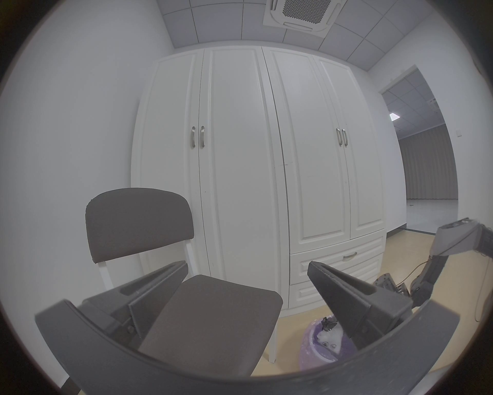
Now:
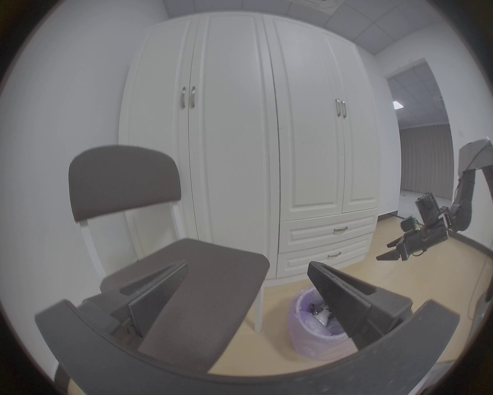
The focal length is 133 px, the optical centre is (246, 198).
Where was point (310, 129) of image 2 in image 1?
[314, 162]
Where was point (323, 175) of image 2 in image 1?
[330, 205]
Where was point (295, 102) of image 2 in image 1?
[298, 138]
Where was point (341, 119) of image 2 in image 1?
[342, 148]
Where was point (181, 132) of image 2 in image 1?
[192, 172]
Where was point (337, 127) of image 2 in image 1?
[339, 156]
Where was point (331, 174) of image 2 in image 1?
[337, 204]
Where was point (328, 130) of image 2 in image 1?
[331, 161]
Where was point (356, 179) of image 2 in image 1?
[361, 204]
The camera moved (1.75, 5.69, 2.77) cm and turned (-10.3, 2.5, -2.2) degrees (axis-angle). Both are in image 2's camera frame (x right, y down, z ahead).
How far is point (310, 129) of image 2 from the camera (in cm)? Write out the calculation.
Match in image 1: (314, 162)
Lens distortion: too large to triangulate
Depth ≈ 56.9 cm
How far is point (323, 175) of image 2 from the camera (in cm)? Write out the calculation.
Match in image 1: (330, 205)
Lens distortion: too large to triangulate
Depth ≈ 62.0 cm
